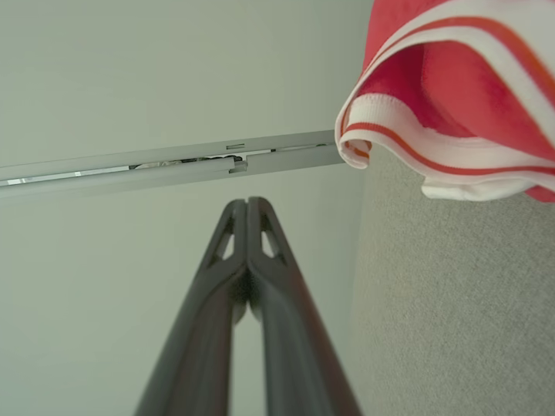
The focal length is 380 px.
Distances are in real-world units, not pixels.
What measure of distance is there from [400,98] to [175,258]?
713 mm

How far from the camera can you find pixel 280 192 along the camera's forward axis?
2.556ft

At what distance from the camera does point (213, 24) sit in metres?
0.58

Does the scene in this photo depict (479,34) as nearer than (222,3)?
Yes

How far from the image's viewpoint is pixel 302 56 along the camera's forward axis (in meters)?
0.64

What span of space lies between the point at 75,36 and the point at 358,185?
586 mm

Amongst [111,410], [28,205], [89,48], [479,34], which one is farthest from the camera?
[111,410]

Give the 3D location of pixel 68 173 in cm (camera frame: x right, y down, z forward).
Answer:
(-38.2, -6.2, 65.6)

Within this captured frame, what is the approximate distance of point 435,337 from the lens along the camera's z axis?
0.31 m

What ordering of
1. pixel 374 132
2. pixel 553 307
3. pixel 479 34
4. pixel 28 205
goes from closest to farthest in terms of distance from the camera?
pixel 479 34, pixel 374 132, pixel 553 307, pixel 28 205

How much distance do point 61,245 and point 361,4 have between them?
0.72 metres

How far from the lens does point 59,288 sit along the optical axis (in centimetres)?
79.9

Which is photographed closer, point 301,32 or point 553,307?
point 553,307

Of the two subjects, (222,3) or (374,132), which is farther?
(222,3)

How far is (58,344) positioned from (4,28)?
0.73 m

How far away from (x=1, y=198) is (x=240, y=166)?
0.45 metres

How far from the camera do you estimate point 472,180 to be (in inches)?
6.57

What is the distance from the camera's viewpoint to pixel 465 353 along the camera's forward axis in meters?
0.28

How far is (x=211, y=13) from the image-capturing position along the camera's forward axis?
22.47 inches

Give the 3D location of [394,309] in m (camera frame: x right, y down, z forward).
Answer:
(0.108, 0.094, 0.380)

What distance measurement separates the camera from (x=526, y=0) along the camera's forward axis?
0.328 feet

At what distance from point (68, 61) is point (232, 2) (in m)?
0.28

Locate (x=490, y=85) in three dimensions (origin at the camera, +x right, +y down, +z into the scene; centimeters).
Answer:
(7.2, -4.2, 13.5)
